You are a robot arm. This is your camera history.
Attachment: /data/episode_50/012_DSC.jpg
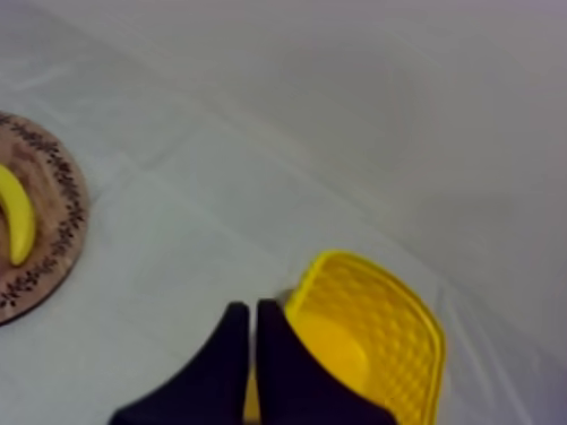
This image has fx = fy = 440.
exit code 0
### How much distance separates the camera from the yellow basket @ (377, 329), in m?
0.485

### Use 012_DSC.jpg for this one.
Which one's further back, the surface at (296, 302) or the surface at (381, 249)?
surface at (381, 249)

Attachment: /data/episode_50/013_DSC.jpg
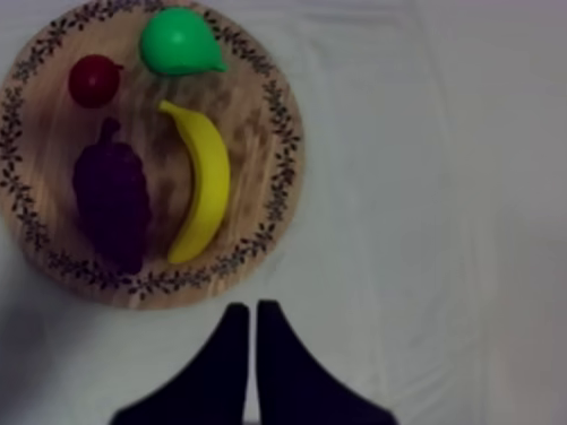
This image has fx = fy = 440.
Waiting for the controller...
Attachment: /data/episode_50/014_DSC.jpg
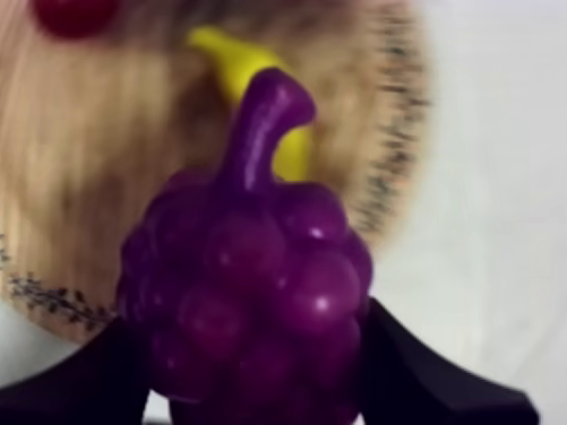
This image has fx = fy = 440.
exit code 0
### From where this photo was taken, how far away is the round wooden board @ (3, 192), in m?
0.206

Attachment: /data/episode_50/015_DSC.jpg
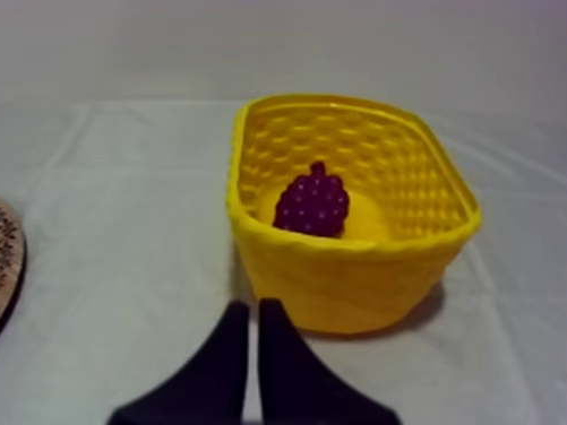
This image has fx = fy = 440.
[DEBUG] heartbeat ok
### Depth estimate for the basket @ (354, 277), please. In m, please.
0.258

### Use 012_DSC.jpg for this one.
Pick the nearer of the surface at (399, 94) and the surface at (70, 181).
surface at (70, 181)

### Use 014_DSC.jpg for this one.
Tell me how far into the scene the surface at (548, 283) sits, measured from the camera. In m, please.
0.338

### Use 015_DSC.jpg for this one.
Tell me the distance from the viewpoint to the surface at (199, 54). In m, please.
0.587

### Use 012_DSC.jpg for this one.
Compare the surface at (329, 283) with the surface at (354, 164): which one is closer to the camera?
surface at (329, 283)

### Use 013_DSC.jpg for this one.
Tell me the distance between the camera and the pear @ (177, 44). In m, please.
0.353

